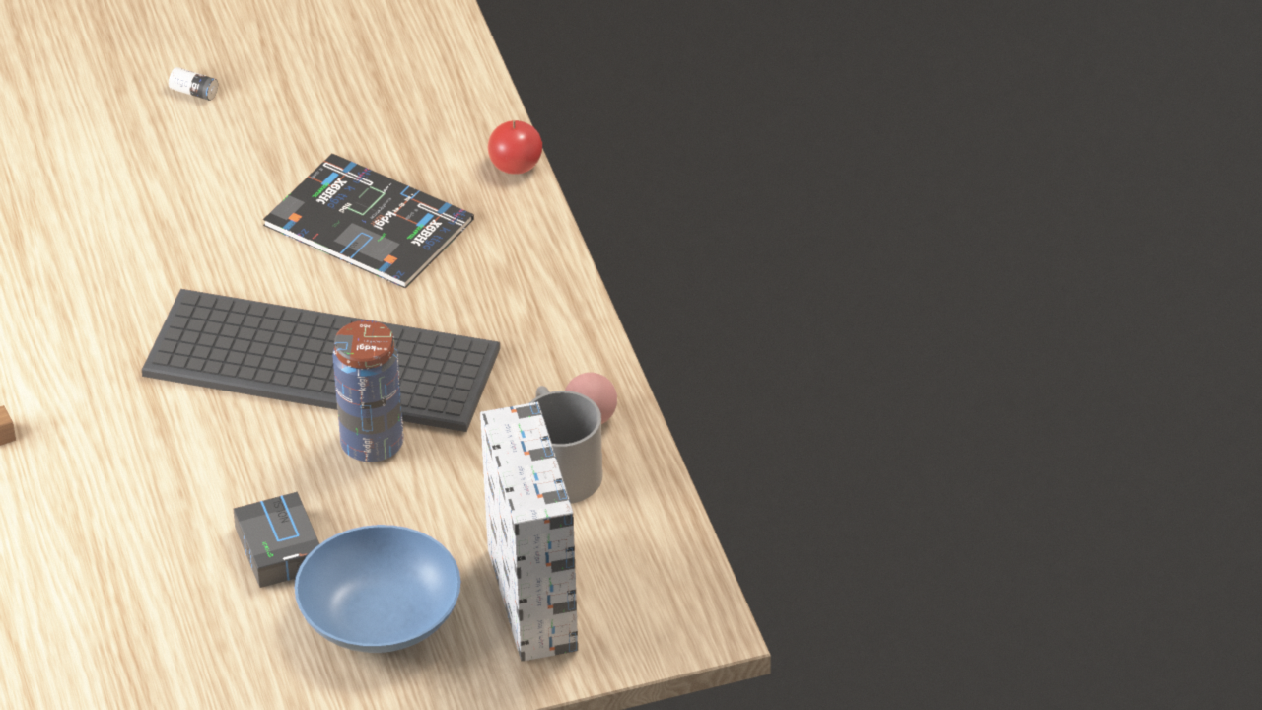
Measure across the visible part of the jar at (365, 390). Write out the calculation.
True size ≈ 6.5 cm
Endpoints: (336, 393), (399, 388)
Size in pixels = sqrt((399 - 336)^2 + (393 - 388)^2) = 63 px
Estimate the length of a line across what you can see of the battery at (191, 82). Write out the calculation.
True size ≈ 5.7 cm
Endpoints: (169, 76), (216, 90)
Size in pixels = sqrt((216 - 169)^2 + (90 - 76)^2) = 49 px
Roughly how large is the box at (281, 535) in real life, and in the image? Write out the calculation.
True size ≈ 7.4 cm
Endpoints: (244, 551), (311, 524)
Size in pixels = sqrt((311 - 244)^2 + (551 - 524)^2) = 72 px
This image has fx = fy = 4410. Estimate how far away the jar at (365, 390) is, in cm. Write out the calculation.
Distance from the camera = focal length * true size / size in pixels = 4410 * 6.5 / 63 = 455.0 cm
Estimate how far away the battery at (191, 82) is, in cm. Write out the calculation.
Distance from the camera = focal length * true size / size in pixels = 4410 * 5.7 / 49 = 513.0 cm
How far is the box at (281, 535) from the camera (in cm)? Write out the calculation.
Distance from the camera = focal length * true size / size in pixels = 4410 * 7.4 / 72 = 453.2 cm
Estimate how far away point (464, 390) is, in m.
4.63
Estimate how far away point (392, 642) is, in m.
4.34
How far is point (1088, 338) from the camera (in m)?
5.66
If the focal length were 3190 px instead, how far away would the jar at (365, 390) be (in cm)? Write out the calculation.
Distance from the camera = focal length * true size / size in pixels = 3190 * 6.5 / 63 = 329.1 cm
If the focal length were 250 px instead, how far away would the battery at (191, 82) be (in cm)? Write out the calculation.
Distance from the camera = focal length * true size / size in pixels = 250 * 5.7 / 49 = 29.1 cm
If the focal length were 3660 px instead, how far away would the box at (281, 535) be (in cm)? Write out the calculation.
Distance from the camera = focal length * true size / size in pixels = 3660 * 7.4 / 72 = 376.2 cm
